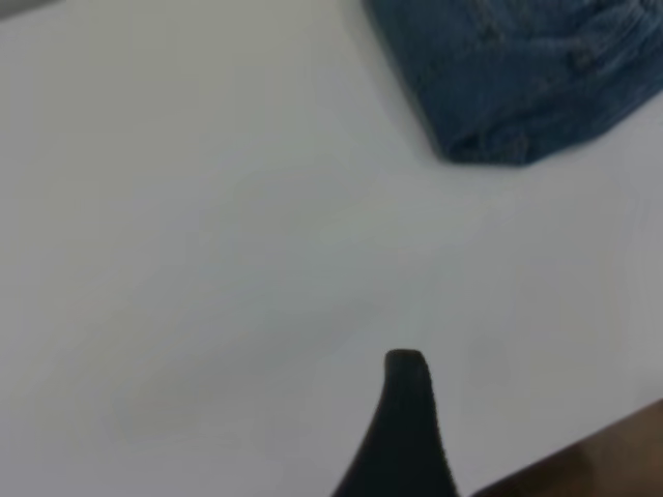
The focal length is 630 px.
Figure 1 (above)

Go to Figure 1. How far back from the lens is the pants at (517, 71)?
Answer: Depth: 0.502 meters.
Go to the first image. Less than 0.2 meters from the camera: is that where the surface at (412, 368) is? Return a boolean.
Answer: true
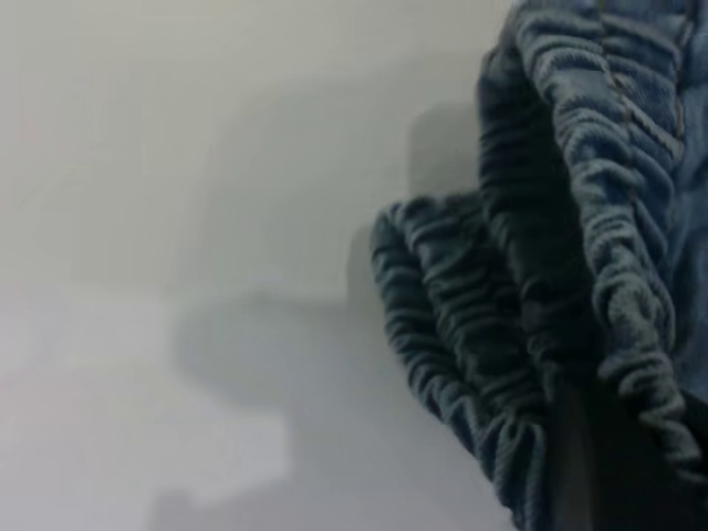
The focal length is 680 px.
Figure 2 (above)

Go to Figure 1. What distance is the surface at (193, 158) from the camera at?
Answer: Roughly 0.542 meters from the viewpoint.
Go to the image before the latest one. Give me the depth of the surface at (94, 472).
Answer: Roughly 0.436 meters from the viewpoint.
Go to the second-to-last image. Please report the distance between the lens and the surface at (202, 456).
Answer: About 0.437 meters.
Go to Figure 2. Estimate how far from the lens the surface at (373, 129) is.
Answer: About 0.226 meters from the camera.
